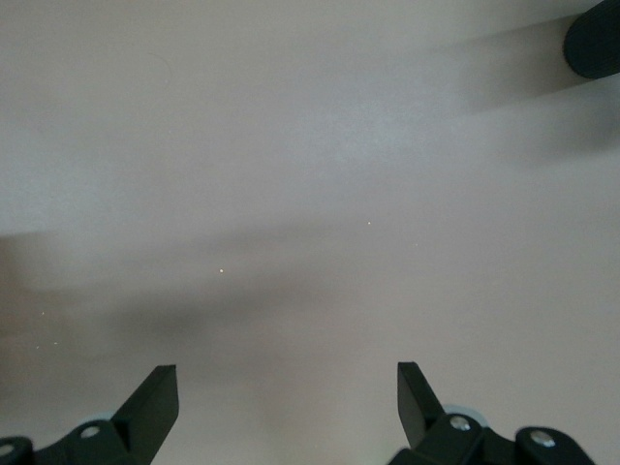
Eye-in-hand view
Query: What distance separates point (37,22) from the camera? In cm, please. Roughly is fine.
Result: 55 centimeters
Query: From this vantage point, how far off is point (427,143)? In cm, please. Roughly is fine.
Result: 56 centimeters
Query: How far does point (294,99) lie from the point of view of this shot? In cm, please. Roughly is fine.
Result: 56 centimeters
